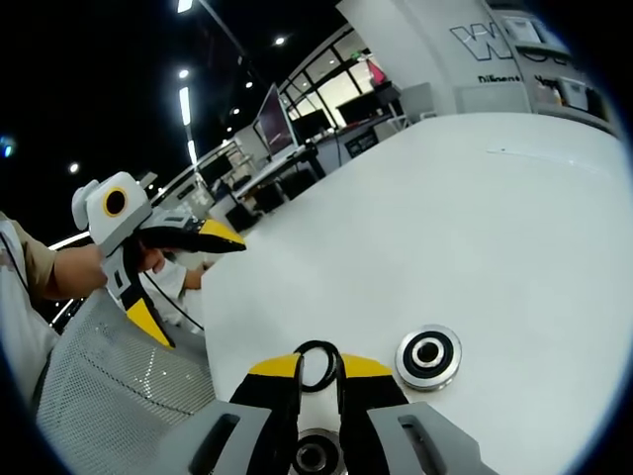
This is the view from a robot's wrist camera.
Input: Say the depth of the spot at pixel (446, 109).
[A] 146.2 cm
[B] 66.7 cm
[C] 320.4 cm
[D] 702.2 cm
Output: [A]
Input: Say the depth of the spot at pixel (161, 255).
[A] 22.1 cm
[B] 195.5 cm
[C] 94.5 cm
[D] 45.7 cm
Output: [A]
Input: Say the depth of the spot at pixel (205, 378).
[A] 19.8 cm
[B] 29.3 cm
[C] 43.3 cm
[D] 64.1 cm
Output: [A]
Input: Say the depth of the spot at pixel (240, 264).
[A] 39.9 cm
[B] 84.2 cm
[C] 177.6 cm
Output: [A]
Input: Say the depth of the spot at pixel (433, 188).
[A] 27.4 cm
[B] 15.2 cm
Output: [A]
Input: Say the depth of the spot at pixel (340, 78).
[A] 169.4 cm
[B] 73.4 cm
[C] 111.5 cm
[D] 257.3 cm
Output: [D]
